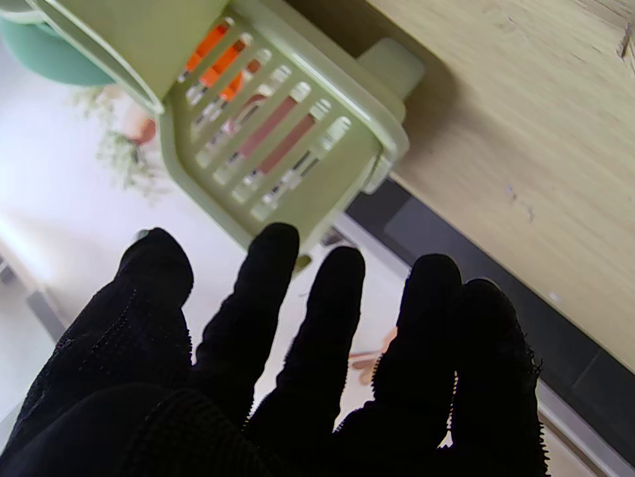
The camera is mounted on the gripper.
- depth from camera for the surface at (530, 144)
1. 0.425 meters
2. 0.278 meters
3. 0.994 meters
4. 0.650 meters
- 2
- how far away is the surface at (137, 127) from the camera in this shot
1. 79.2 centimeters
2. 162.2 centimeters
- 1
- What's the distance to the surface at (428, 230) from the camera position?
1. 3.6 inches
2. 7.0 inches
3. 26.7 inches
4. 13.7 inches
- 3
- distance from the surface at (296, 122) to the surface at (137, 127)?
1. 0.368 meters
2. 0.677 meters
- 2
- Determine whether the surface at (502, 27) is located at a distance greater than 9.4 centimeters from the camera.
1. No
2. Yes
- 2
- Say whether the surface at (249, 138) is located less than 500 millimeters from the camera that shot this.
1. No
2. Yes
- 2
